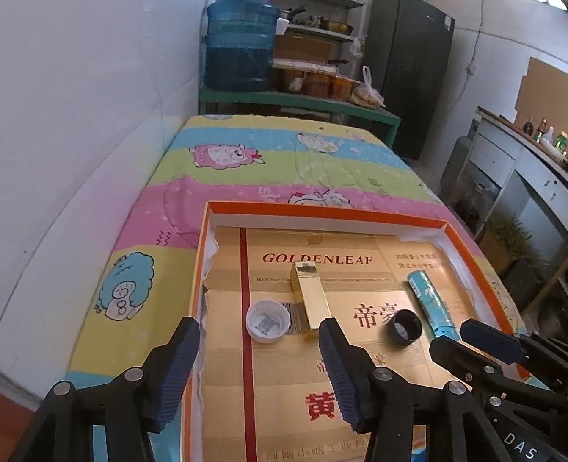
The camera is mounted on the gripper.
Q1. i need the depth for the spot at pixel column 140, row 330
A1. 161 millimetres.

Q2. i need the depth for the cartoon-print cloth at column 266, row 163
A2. 405 millimetres.

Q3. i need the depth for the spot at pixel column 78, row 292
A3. 156 millimetres.

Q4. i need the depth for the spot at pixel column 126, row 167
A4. 260 millimetres.

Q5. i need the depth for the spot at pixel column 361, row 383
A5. 71 millimetres.

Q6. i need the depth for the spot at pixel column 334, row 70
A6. 899 millimetres.

